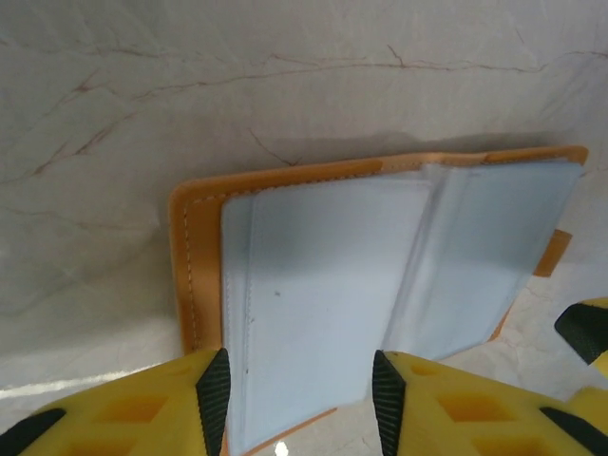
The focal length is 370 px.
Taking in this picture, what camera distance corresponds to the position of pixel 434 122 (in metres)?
0.114

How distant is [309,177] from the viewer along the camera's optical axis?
9.3 cm

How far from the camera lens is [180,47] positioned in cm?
7.4

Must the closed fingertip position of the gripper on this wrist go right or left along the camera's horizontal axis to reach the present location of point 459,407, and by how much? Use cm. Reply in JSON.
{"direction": "right", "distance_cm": 2.9}

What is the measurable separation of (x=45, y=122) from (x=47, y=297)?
0.041 m

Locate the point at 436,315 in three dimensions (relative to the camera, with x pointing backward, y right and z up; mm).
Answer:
(-151, 56, -35)

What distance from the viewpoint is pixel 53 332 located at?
9.0 cm

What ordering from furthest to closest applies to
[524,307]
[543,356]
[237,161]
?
1. [543,356]
2. [524,307]
3. [237,161]

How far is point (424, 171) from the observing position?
11.1cm

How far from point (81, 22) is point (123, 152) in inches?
0.96

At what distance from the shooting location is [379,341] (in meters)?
0.136

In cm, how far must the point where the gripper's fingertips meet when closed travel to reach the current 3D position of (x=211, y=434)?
2.6

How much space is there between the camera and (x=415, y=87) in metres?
0.105

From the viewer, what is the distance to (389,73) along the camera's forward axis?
0.099 metres

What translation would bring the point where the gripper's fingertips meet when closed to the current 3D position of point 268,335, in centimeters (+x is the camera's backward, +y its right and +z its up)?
(-1.5, -0.9, 0.5)

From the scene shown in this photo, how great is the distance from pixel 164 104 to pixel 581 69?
0.478ft

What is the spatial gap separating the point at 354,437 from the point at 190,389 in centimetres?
15.4

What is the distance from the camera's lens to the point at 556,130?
0.474 ft

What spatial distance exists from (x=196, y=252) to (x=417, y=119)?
74 mm

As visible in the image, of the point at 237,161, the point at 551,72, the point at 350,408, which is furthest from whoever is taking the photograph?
the point at 350,408

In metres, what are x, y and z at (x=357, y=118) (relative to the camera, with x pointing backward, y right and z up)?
(-0.101, 0.016, 0.030)

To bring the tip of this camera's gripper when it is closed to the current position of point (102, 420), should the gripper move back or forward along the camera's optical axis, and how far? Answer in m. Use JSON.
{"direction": "back", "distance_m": 0.031}

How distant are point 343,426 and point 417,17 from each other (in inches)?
6.78

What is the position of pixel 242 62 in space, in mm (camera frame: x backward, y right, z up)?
(-81, -12, 36)

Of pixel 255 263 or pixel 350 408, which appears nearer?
pixel 255 263

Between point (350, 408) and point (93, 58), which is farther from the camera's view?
point (350, 408)

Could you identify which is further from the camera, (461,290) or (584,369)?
(584,369)
